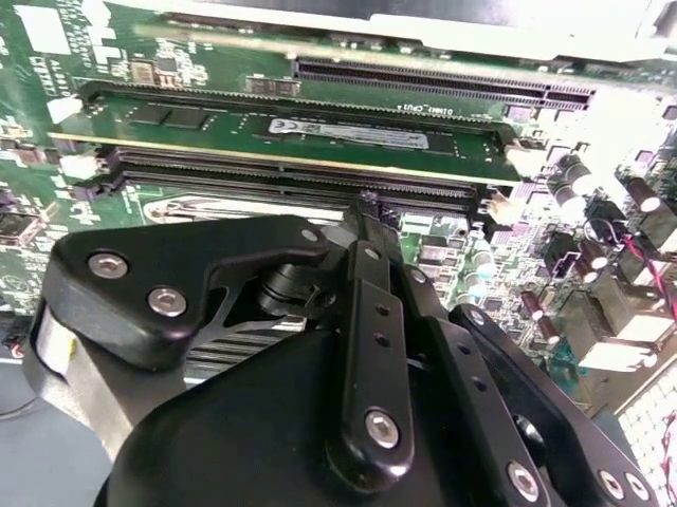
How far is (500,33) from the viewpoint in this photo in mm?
58

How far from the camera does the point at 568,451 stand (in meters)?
0.084

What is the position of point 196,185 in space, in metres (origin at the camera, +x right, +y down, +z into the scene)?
(-0.053, -0.025, 0.159)

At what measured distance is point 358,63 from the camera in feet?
0.395

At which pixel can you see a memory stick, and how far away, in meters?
(285, 131), 0.124 meters

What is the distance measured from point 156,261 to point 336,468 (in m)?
0.048

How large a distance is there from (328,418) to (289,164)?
0.335 ft

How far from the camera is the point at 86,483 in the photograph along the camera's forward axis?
20.4 centimetres

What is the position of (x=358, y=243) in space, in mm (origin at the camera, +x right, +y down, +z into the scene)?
(6, -2, 118)

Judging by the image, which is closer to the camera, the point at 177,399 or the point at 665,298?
the point at 177,399

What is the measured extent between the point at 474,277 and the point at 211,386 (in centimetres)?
14.0

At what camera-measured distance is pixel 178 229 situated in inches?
3.46

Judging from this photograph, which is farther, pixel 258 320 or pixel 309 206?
pixel 309 206

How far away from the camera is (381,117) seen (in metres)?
0.135

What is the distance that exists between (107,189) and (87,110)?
32 millimetres

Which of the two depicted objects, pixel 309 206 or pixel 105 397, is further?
pixel 309 206

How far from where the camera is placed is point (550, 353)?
0.722ft

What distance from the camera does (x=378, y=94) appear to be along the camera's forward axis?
0.443 ft
